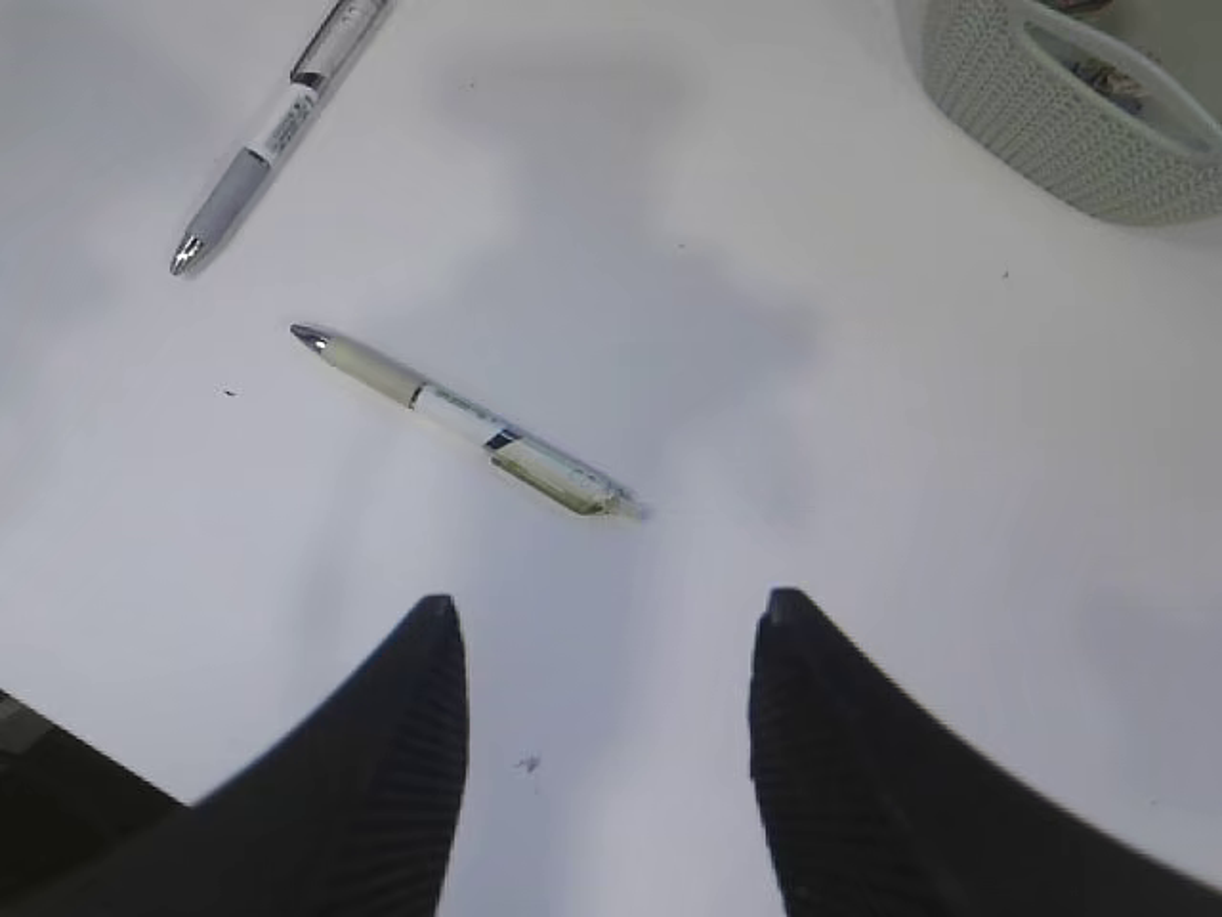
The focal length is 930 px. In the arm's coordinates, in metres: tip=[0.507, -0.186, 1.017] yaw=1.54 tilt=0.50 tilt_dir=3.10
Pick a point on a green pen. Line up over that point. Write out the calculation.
Green pen: pixel (463, 419)
Spot straight below the gripper: (589, 535)
Error right in the image ~ -0.047 m
Error up in the image ~ 0.044 m
Image right, in the arm's axes = (cos(yaw), sin(yaw)) = (cos(1.54), sin(1.54)) = (0.031, 1.000)
Image up, in the arm's axes = (-sin(yaw), cos(yaw)) = (-1.000, 0.031)
Move = error right * image right + error up * image up = -0.047 * (0.031, 1.000) + 0.044 * (-1.000, 0.031) = (-0.045, -0.046) m
Target = tip + move = (0.507, -0.186) + (-0.045, -0.046) = (0.462, -0.232) m
Length of the move = sqrt((-0.045)**2 + (-0.046)**2) = 0.064 m
Lined up to begin with (within 0.02 m)? 0.064 >= 0.02, so no
